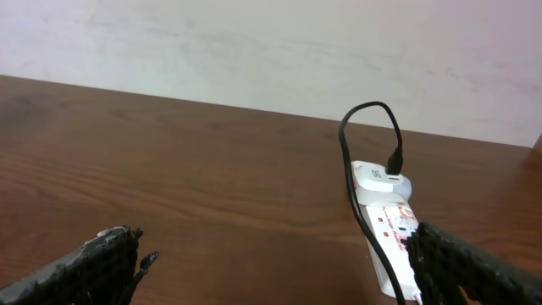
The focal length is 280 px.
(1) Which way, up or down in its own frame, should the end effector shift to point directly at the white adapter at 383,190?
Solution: Move the gripper down.
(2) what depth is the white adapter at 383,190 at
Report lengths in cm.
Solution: Maybe 33.2 cm.
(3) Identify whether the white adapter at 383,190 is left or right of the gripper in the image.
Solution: I'd say right.
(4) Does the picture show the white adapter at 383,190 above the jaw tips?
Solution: Yes.
